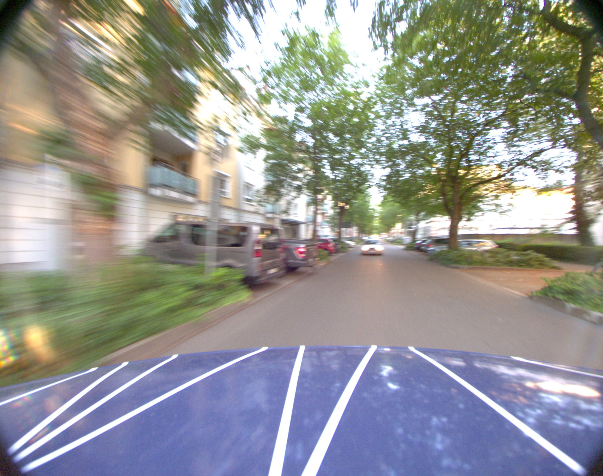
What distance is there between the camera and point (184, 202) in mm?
10488

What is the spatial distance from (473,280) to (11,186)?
1561 centimetres

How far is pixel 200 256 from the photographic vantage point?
5926 mm

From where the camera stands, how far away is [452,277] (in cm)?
927

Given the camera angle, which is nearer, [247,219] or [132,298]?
[132,298]

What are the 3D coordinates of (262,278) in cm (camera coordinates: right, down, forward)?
(-109, 103, 574)

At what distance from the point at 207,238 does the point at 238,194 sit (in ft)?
37.4

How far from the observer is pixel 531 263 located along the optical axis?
34.3 ft

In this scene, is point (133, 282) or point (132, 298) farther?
point (133, 282)

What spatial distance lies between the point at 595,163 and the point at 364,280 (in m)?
8.14

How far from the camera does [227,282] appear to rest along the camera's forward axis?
16.2 ft

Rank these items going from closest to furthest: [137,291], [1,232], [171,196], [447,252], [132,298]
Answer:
[132,298] → [137,291] → [1,232] → [171,196] → [447,252]

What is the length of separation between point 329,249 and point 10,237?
15.5m

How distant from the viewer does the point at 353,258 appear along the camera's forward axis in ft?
54.4

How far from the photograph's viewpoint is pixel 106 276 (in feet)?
9.54

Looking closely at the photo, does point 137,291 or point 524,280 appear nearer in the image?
point 137,291

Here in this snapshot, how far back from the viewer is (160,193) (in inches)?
352

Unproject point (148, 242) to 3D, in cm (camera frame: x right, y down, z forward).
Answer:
(-454, 7, 624)

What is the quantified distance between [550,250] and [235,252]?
19.7 m

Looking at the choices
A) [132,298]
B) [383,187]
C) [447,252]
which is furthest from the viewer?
[383,187]

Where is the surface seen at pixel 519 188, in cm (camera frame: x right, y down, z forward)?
(1477, -353, 1445)

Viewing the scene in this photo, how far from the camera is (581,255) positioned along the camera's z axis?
471 inches

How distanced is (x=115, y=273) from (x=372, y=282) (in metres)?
7.27
